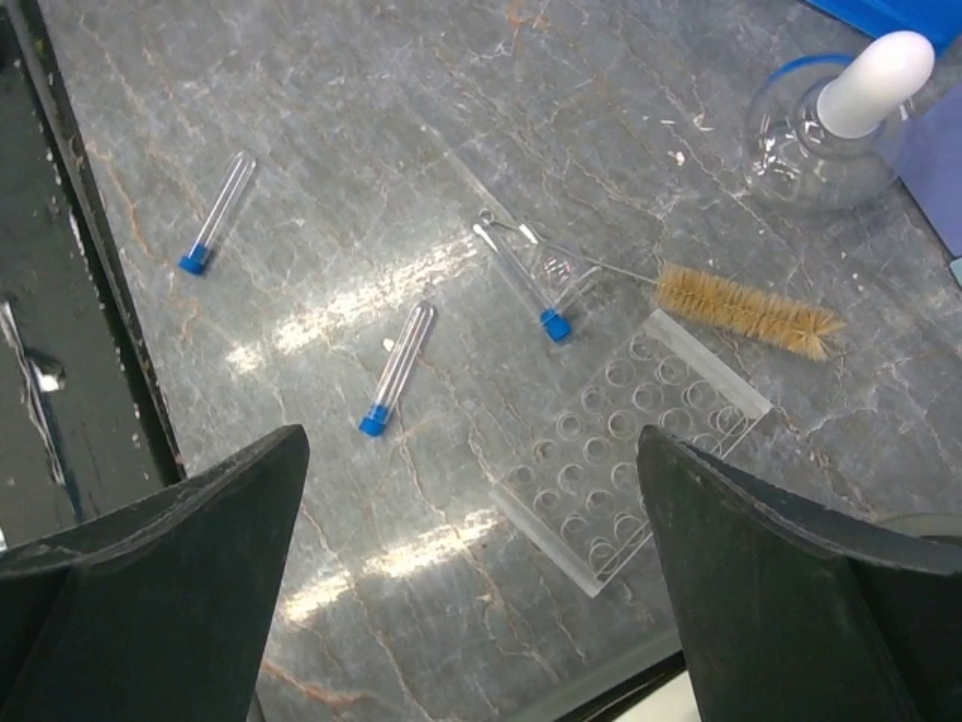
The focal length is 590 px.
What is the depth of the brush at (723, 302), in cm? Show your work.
Actual span: about 16.4 cm
Edge pixels: (537, 241), (828, 337)
Span in pixels = sqrt((828 - 537)^2 + (337 - 241)^2) = 306 px
Distance from the camera = focal length * actual span / span in pixels = 590 * 16.4 / 306 = 31.6 cm
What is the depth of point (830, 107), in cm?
26.2
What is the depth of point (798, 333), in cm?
30.1
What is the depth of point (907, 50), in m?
0.229
